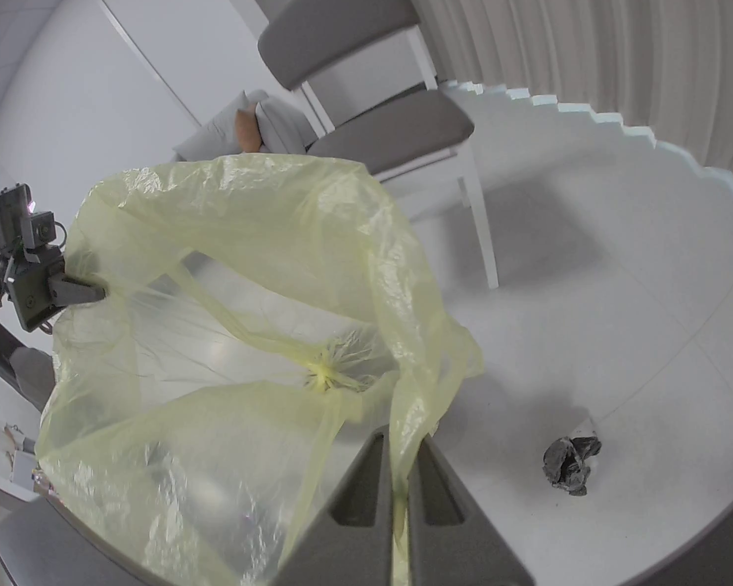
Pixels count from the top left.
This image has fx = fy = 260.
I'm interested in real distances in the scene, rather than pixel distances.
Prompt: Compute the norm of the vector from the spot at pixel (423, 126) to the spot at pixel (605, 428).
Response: 666mm

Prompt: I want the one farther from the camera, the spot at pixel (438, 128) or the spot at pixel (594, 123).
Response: The spot at pixel (594, 123)

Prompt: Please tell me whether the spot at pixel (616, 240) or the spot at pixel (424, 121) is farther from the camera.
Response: The spot at pixel (616, 240)

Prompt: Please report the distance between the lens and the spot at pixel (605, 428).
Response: 332mm

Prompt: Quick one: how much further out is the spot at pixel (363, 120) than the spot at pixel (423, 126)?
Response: 185mm

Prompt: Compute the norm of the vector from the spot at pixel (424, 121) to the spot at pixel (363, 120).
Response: 241mm

